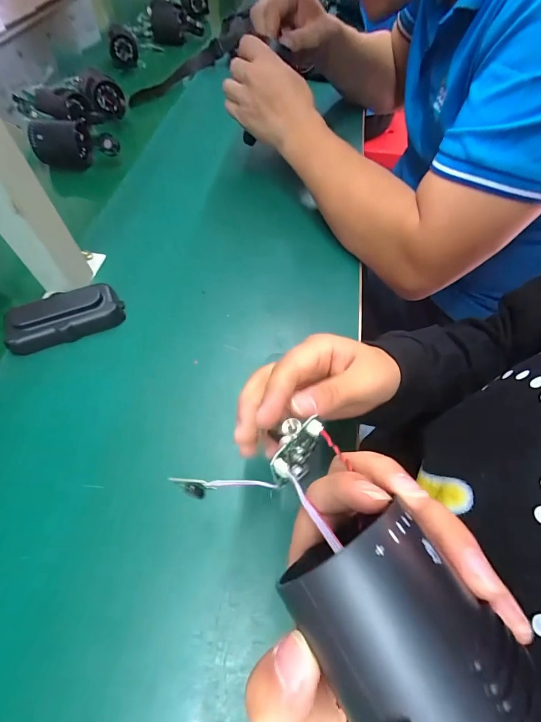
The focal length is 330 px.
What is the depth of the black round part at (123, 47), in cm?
65.8
